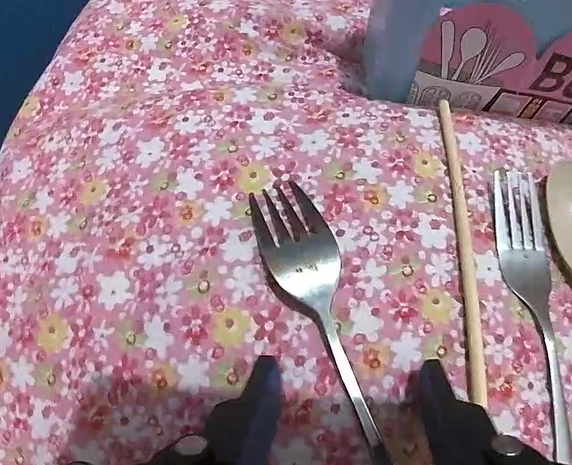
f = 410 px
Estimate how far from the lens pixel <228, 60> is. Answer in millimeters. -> Looks like 199 mm.
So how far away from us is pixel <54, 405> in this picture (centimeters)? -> About 11.7 cm.
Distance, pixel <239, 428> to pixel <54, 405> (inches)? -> Just about 3.2 in.
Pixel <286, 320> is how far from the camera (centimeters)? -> Maybe 13.1 cm.
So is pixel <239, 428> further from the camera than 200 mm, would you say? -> no
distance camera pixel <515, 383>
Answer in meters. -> I'd say 0.117 m.
